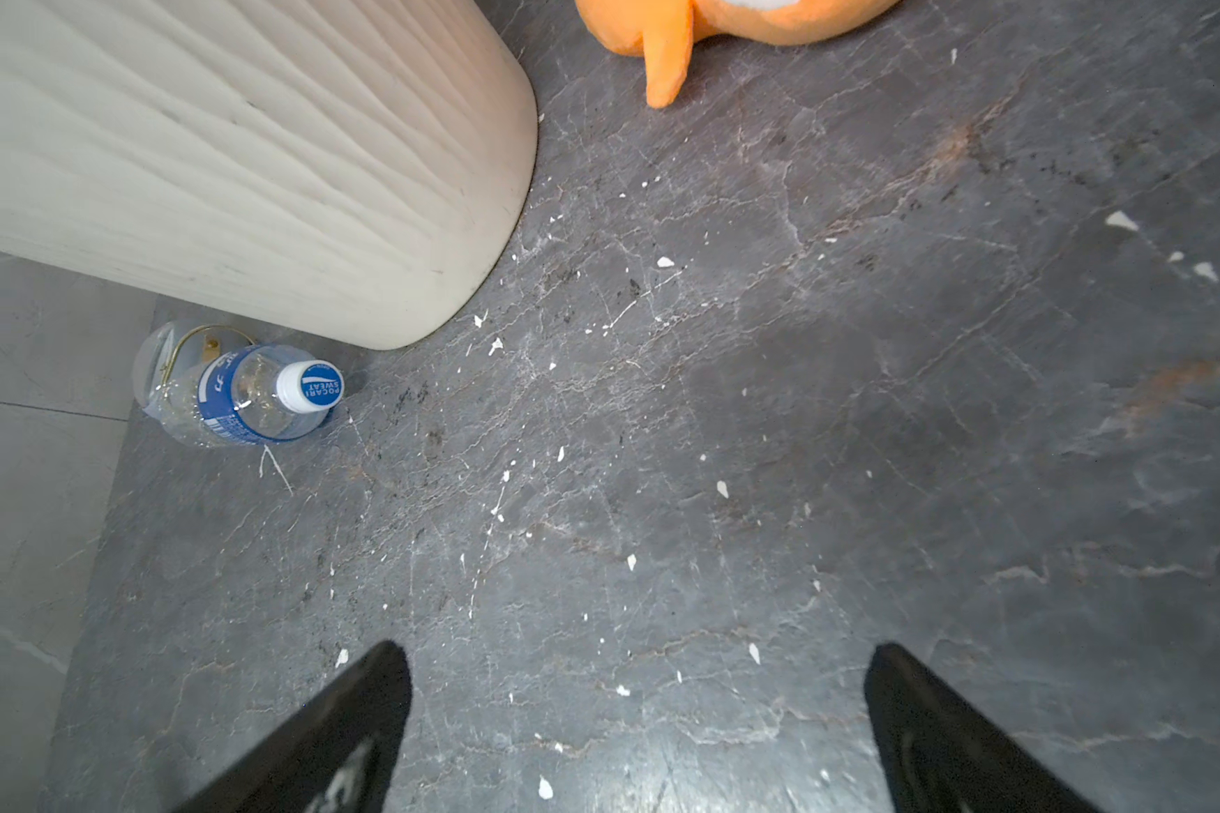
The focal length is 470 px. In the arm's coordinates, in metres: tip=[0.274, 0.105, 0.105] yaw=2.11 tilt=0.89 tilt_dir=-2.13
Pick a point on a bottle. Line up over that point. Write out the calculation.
Bottle: at (258, 396)
Going straight down, the gripper lands at: (759, 609)
Error right in the picture ≈ -0.295 m
Error up in the picture ≈ 0.109 m
Picture right, in the arm's axes = (cos(yaw), sin(yaw)) = (cos(2.11), sin(2.11)) = (-0.513, 0.858)
Picture up, in the arm's axes = (-sin(yaw), cos(yaw)) = (-0.858, -0.513)
Move = error right × picture right + error up × picture up = -0.295 × (-0.513, 0.858) + 0.109 × (-0.858, -0.513) = (0.058, -0.309) m
Goal = tip + move = (0.274, 0.105) + (0.058, -0.309) = (0.332, -0.204) m
Distance to move = √(0.058² + (-0.309)²) = 0.314 m
Lined up before moving (within 0.02 m)? 0.314 ≥ 0.02, so no
